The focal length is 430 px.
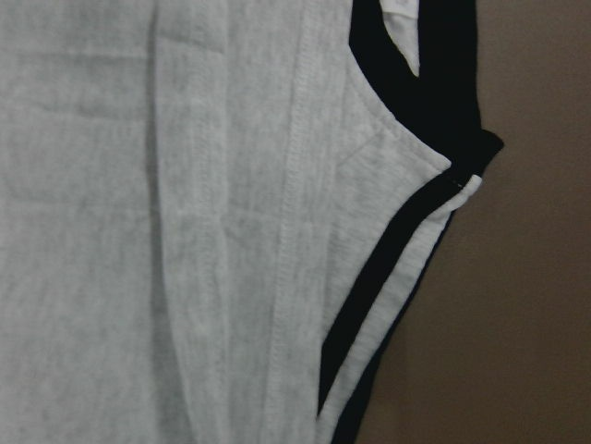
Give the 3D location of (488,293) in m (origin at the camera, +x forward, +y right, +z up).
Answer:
(0.195, 0.088, -0.033)

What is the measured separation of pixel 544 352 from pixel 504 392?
27 mm

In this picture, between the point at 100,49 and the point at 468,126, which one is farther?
the point at 468,126

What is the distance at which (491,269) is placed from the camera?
0.196m

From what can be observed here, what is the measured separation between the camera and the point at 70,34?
17.6 centimetres

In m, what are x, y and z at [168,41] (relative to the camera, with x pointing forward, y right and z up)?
(0.182, -0.055, 0.077)

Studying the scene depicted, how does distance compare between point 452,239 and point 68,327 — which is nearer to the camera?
point 68,327

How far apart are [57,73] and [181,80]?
4.9 centimetres

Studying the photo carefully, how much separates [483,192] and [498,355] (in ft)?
0.244

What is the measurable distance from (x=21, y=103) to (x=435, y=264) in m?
0.187

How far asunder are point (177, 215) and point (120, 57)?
7.1 cm

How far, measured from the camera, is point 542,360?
19.6 centimetres

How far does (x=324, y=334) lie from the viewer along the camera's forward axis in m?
0.180

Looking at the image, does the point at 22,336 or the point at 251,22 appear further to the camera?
the point at 251,22

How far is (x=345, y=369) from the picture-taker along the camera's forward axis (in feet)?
0.591

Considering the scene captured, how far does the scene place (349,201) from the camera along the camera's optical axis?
18.7 cm

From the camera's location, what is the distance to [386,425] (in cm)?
18.3

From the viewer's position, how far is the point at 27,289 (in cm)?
16.6

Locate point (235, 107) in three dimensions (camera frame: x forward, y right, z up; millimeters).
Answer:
(184, -26, 49)

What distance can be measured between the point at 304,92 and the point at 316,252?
70mm

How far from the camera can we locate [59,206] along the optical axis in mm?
170
